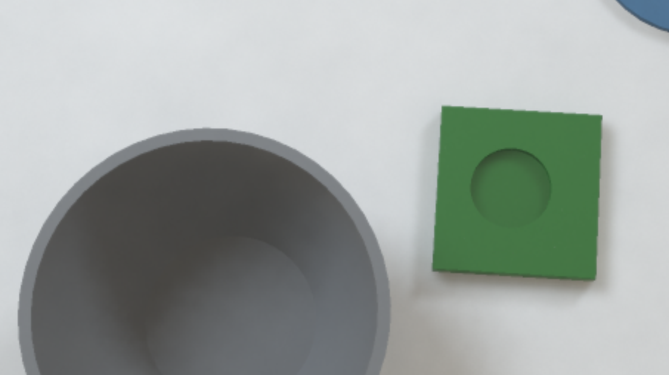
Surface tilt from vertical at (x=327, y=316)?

About 38 deg.

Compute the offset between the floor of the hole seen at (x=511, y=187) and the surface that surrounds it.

About 4 millimeters.

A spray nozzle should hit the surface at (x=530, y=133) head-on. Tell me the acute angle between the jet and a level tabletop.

About 90 deg.

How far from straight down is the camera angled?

About 11 deg.

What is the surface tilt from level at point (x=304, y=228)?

About 58 deg.

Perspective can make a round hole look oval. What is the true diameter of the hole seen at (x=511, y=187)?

About 36 millimeters.

